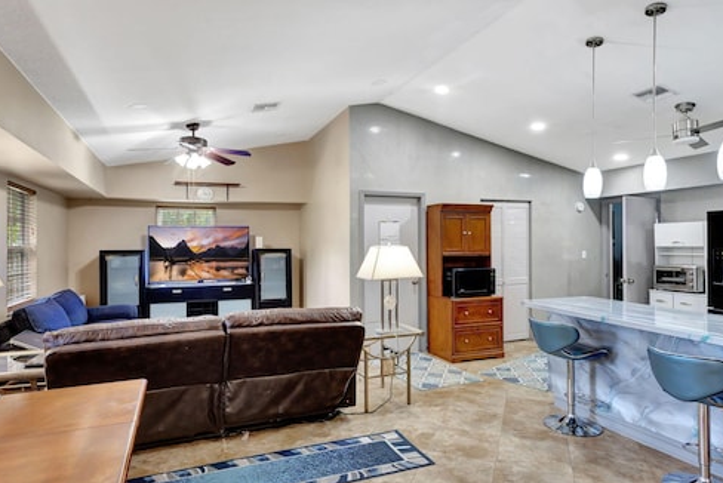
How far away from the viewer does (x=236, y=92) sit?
4096 mm

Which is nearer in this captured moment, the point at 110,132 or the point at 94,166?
the point at 110,132

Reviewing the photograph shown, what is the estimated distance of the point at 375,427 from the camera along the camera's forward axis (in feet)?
11.4

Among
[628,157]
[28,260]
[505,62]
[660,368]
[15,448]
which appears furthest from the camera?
[628,157]

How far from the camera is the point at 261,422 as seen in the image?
11.0 ft

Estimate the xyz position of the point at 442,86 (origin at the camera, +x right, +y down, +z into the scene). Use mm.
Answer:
(875, -1688, 4954)

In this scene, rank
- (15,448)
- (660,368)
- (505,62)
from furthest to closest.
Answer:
(505,62), (660,368), (15,448)

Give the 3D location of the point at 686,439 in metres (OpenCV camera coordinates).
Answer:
(2.10, 1.28, 2.96)

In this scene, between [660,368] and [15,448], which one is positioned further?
[660,368]

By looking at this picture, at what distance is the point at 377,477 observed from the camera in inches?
107

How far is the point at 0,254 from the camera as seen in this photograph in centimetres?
406

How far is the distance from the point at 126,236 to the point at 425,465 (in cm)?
597

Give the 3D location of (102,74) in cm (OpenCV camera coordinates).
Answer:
(-181, -116, 310)

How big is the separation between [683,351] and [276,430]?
286 centimetres

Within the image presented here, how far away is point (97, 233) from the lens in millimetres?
6793

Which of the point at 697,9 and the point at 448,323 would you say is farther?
the point at 448,323

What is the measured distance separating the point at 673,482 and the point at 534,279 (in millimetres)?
4041

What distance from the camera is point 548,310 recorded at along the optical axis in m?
3.76

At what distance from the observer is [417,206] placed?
5.99 m

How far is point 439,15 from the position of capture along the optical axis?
322cm

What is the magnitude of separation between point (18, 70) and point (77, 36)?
0.68m

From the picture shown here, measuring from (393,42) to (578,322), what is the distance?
272cm

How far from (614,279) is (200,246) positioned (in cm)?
603
